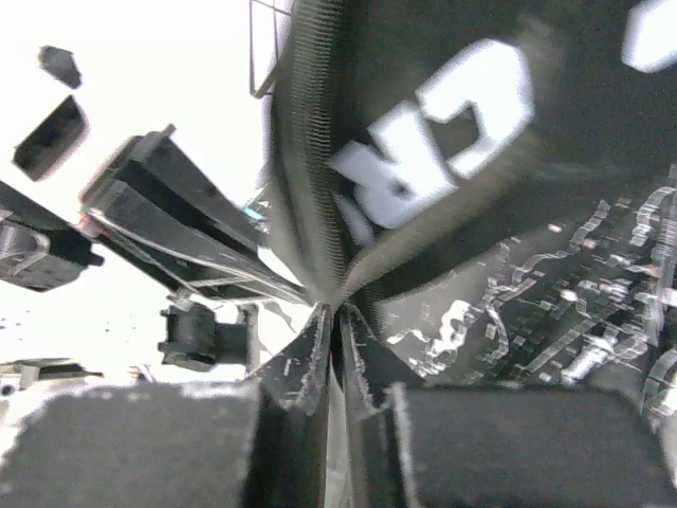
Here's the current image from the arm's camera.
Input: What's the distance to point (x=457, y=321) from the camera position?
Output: 346mm
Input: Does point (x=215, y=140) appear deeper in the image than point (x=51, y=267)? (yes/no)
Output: Yes
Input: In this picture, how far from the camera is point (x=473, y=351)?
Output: 328mm
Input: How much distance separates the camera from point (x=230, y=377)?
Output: 621mm
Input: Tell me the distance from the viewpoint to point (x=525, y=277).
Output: 302mm
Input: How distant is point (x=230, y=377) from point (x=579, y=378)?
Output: 493mm
